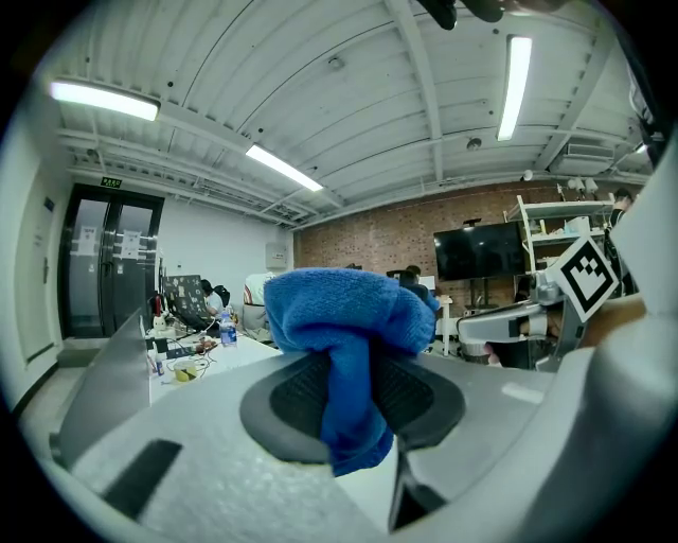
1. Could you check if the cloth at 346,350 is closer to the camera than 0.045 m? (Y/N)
N
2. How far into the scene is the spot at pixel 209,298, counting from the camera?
1.90 m
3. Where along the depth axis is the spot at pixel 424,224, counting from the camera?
2.55 m
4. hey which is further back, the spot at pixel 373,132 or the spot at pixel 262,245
the spot at pixel 262,245
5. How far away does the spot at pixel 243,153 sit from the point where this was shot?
1.48 m
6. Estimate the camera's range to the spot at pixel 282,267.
3.76 m
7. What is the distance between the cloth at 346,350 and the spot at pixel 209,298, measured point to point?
2.69 m
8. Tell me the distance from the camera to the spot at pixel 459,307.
2.17 m
